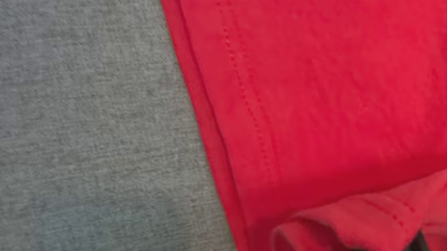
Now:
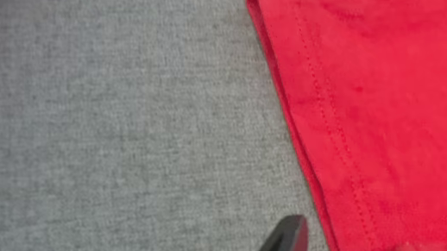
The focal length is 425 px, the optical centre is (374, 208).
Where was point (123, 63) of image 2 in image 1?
[43, 161]
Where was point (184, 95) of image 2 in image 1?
[128, 192]
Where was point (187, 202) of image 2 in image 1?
out of view
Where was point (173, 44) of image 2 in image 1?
[101, 124]
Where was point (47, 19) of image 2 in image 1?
out of view
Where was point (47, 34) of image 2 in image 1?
out of view
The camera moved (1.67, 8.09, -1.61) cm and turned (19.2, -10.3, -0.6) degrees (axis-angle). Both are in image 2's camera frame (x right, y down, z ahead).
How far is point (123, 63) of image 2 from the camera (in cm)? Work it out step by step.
Same point in image 1: (43, 161)
Lens distortion: too large to triangulate
Depth ~ 15.1 cm
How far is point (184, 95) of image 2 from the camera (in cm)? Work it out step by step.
Same point in image 1: (128, 192)
Lens distortion: small
Corrected for the turn = (128, 192) rotated by (-19.2, 10.3, 0.6) degrees = (213, 332)
Shift in y = 332 - 95 = 237 px
Pixels from centre = 332 - 208 = 124 px
Depth = (focal length * move down - pixels from centre * move ahead) / shift = (425 * 8.09 - 124 * (-1.61)) / 237 = (3438.25 - (-199.64)) / 237 = 3637.89 / 237 = 15.3 cm
